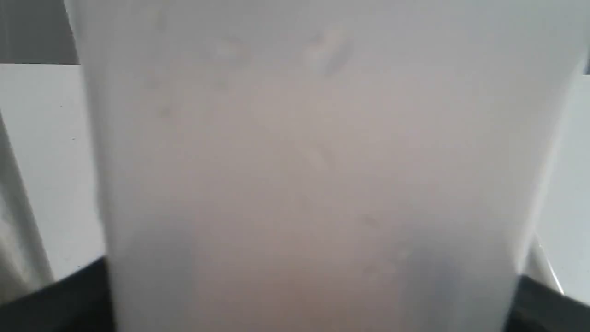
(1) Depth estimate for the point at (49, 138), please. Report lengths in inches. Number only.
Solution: 12
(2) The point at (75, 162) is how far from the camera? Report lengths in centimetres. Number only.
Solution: 27
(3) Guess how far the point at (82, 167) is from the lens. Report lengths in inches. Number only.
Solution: 11
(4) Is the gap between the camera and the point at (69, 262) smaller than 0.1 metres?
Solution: No
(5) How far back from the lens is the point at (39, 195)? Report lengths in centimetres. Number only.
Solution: 24
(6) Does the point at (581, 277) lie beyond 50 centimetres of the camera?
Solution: No
